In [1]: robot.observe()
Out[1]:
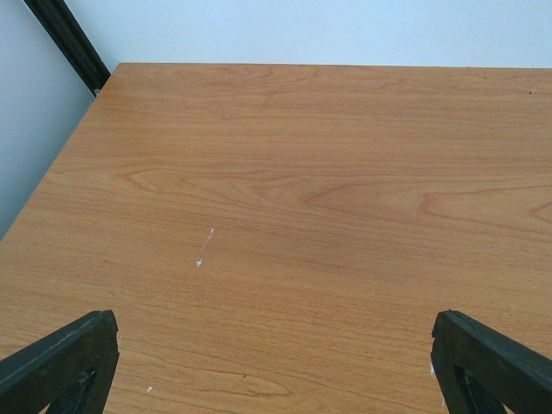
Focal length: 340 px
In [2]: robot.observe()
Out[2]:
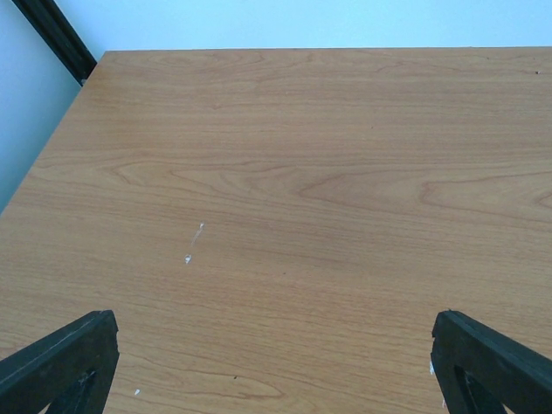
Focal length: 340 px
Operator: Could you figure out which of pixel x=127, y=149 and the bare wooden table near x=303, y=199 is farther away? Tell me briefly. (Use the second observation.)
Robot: Pixel x=127, y=149 is further.
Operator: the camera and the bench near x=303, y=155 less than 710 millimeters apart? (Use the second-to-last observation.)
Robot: yes
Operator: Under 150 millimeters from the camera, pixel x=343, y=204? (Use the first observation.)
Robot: no
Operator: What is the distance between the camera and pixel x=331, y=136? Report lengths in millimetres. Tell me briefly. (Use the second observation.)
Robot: The camera is 345 millimeters from pixel x=331, y=136.
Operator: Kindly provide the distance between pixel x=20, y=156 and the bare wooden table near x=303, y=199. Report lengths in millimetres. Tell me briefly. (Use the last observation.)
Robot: I get 366 millimeters.
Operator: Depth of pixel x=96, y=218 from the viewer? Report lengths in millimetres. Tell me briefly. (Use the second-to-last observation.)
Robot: The depth is 352 millimeters.
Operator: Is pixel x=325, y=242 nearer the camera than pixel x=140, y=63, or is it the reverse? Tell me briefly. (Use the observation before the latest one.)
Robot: Should be pixel x=325, y=242.
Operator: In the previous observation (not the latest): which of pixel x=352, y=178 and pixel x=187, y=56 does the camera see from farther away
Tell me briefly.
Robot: Pixel x=187, y=56, I'd say.
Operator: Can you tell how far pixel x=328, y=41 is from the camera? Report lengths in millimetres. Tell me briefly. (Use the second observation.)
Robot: It's 412 millimeters away.
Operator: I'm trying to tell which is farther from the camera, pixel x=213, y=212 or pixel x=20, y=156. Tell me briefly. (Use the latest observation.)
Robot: My answer is pixel x=20, y=156.
